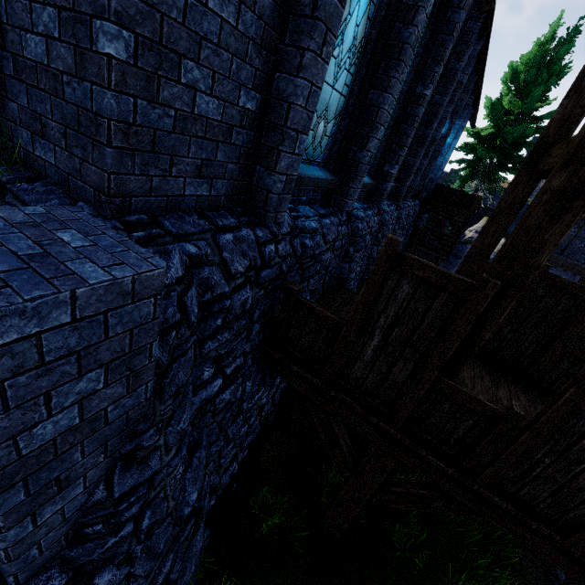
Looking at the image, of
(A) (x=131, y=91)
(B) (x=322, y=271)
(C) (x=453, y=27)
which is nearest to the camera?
(A) (x=131, y=91)

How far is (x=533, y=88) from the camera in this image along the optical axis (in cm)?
1770

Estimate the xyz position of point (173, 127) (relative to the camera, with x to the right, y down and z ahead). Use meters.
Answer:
(-1.04, -1.44, 2.55)

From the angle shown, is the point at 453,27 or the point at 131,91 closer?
the point at 131,91

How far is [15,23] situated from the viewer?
232 cm

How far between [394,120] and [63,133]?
7450 millimetres

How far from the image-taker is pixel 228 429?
4254mm

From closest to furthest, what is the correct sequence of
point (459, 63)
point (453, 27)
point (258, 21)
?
point (258, 21) < point (453, 27) < point (459, 63)

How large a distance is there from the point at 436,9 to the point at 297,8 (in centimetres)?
569

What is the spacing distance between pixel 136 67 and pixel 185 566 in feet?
17.3

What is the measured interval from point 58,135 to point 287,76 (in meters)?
2.27

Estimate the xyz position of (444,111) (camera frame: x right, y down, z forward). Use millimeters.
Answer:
(5906, -7006, 11352)

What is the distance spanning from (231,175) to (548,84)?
24036mm

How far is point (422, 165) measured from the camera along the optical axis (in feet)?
40.1

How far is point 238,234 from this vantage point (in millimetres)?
3387

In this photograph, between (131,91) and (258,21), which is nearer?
(131,91)

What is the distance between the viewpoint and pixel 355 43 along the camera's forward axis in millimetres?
4457

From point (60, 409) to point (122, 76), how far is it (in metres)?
2.21

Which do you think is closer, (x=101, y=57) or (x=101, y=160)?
(x=101, y=57)

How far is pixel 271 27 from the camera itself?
2.93 metres

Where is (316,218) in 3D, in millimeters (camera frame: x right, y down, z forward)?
(449, -1364, 5422)

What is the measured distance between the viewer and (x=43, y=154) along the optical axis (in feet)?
8.73

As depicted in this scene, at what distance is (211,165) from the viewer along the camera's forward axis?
3119 millimetres
